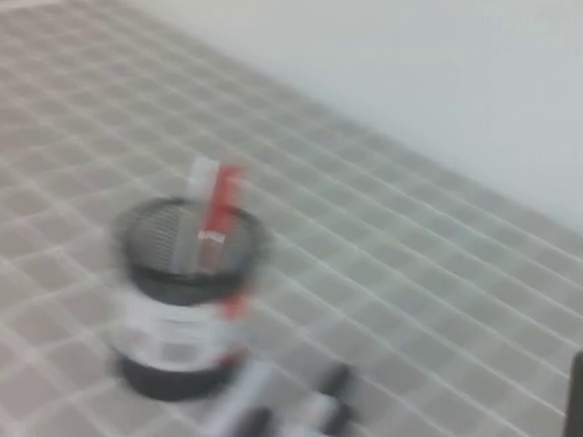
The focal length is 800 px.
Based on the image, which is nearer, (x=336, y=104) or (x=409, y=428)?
(x=409, y=428)

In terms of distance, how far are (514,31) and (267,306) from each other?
350 millimetres

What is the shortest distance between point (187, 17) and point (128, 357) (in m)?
0.622

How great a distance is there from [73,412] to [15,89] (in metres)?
0.464

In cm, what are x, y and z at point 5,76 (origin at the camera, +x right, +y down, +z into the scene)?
(-29.5, -14.7, 86.2)

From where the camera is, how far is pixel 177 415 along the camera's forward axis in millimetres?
486

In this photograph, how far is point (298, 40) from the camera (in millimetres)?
906

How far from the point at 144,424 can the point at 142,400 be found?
0.063 feet

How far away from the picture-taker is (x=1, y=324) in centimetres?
53.3

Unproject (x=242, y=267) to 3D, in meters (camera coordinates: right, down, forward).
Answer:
(-0.029, 0.029, 0.471)

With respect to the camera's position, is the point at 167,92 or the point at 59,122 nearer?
the point at 59,122

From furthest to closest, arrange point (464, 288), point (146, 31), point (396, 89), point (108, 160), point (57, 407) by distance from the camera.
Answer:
point (146, 31) → point (396, 89) → point (108, 160) → point (464, 288) → point (57, 407)

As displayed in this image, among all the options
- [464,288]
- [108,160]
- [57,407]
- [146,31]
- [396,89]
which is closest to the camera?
[57,407]

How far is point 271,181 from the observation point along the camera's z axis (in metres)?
0.753

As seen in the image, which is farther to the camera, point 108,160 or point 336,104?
point 336,104

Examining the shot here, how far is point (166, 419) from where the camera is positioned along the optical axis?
48.1 centimetres

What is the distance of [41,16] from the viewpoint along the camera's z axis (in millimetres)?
1024

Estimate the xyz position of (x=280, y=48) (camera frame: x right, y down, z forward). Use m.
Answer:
(-0.012, -0.193, 0.927)

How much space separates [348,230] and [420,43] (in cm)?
22.5

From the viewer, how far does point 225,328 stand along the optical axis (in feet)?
1.568

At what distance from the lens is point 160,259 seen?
0.490m

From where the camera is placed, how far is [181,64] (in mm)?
960

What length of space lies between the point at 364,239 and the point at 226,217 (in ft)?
0.701
